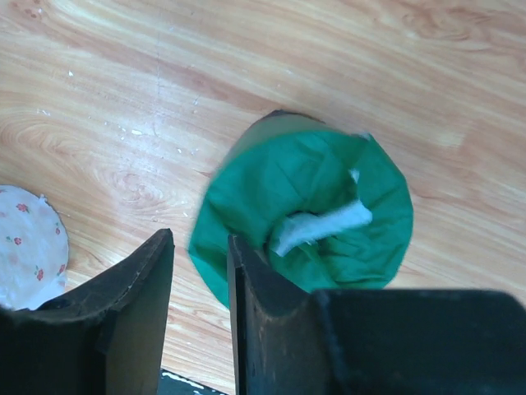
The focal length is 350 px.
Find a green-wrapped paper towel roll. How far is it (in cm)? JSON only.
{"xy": [306, 193], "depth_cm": 16.5}
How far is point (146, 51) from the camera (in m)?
0.272
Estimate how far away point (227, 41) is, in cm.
26.3
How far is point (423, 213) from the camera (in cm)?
28.0
